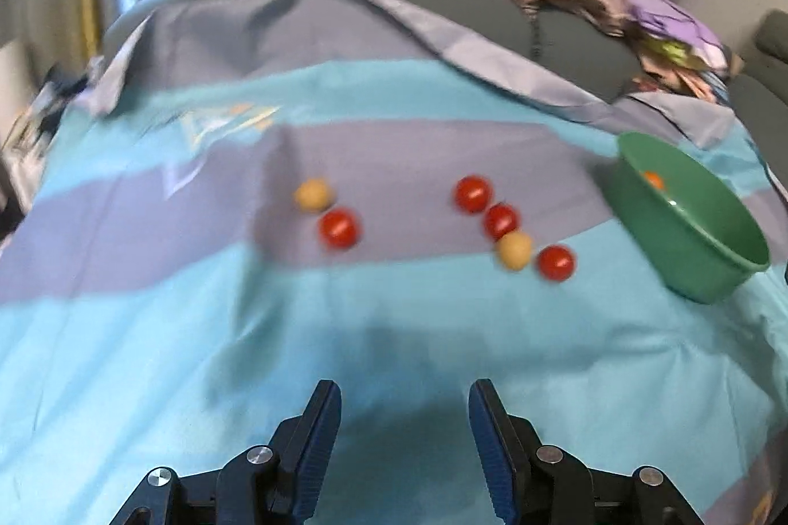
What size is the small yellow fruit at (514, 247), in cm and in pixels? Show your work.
Actual span ≈ 2.6 cm
Opposite edges: (505, 235), (527, 264)
Apparent span = sqrt((527 - 505)^2 + (264 - 235)^2) = 36 px
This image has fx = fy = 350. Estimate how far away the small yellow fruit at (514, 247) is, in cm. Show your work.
Distance = focal length * actual span / apparent span = 350 * 2.6 / 36 = 25.3 cm
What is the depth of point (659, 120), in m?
0.491
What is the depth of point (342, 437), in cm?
14.4
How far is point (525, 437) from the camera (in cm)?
8.4
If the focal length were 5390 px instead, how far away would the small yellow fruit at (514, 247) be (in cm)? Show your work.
Distance = focal length * actual span / apparent span = 5390 * 2.6 / 36 = 389.3 cm
